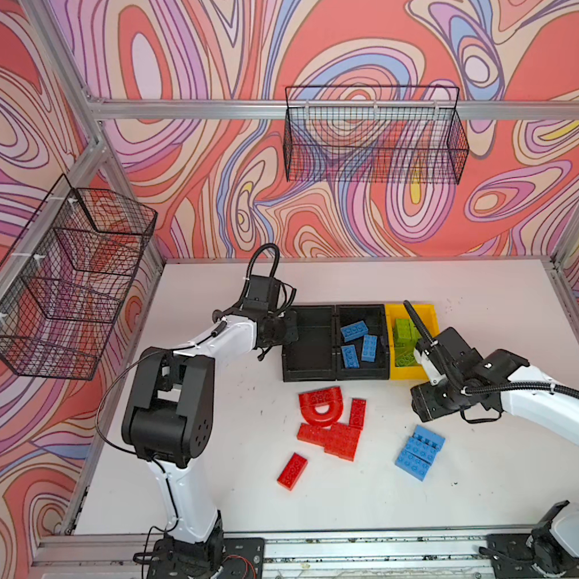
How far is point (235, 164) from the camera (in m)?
1.06
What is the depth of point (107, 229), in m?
1.02
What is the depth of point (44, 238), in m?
0.74
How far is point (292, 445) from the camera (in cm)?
89.4
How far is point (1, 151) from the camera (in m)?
0.70
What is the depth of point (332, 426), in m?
0.90
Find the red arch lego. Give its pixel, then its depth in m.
(332, 397), 0.944 m
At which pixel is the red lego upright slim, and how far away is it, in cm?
(357, 411), 92.2 cm
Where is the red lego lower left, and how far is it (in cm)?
(288, 478), 83.0 cm
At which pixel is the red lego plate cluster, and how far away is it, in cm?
(342, 440), 87.7 cm
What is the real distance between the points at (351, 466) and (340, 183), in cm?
69.3
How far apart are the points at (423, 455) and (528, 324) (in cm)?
47.0
